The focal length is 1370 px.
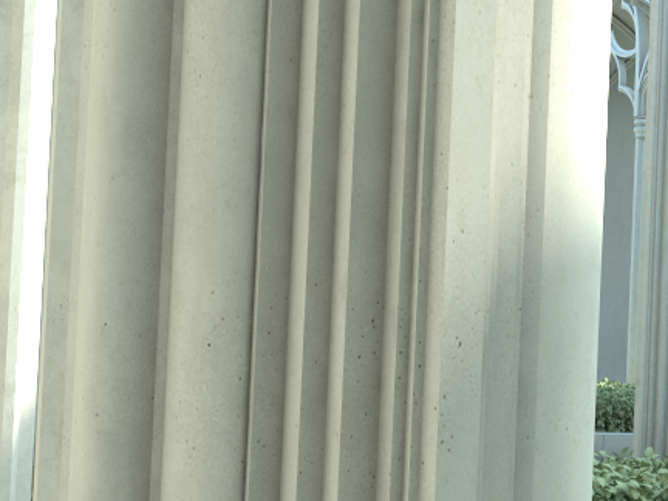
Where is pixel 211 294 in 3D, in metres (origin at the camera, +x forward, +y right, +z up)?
(1.51, -0.13, -0.05)

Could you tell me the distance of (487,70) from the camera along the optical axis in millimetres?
1410

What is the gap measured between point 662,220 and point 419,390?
610cm

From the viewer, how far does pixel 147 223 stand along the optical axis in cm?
157

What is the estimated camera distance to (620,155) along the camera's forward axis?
89.7 feet

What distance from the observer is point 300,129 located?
150 cm

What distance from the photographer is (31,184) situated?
445 cm

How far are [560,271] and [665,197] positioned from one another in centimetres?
579

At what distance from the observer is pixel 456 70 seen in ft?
4.58

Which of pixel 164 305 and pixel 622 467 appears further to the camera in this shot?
pixel 622 467

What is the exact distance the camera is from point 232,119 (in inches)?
59.5

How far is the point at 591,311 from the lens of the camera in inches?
67.4

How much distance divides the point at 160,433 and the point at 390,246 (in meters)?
0.36

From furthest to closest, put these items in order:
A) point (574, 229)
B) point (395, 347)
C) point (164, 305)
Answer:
point (574, 229) > point (164, 305) > point (395, 347)

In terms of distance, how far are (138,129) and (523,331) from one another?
514 mm

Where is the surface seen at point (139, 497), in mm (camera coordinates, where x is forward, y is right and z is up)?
(1561, -220, -281)

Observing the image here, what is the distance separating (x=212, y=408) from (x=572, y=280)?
482 millimetres

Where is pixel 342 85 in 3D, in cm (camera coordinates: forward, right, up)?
(148, 1, 18)

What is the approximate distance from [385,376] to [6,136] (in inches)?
127

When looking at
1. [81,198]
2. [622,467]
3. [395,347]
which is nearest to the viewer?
[395,347]

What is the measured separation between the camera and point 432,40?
4.64 ft

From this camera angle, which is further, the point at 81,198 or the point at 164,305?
the point at 81,198

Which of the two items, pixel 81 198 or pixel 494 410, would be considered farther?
pixel 81 198
